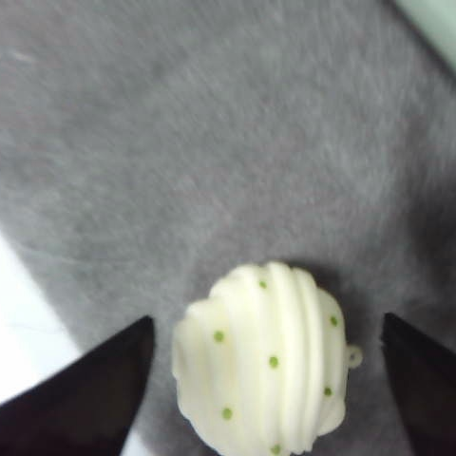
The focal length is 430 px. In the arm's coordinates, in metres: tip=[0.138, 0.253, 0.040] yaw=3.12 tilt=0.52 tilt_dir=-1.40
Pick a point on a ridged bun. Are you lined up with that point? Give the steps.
Ridged bun: at (265, 355)
Going straight down, the gripper lands at: (270, 329)
Error right in the picture ≈ 0.000 m
Error up in the picture ≈ -0.006 m
Picture right, in the arm's axes = (cos(yaw), sin(yaw)) = (cos(3.12), sin(3.12)) = (-1.000, 0.022)
Picture up, in the arm's axes = (-sin(yaw), cos(yaw)) = (-0.022, -1.000)
Move = error right × picture right + error up × picture up = 0.000 × (-1.000, 0.022) + (-0.006) × (-0.022, -1.000) = (0.000, 0.006) m
Goal = tip + move = (0.138, 0.253) + (0.000, 0.006) = (0.138, 0.259) m
Distance to move = √(0.000² + 0.006²) = 0.006 m
Lined up (within 0.02 m)? 0.006 < 0.02, so yes
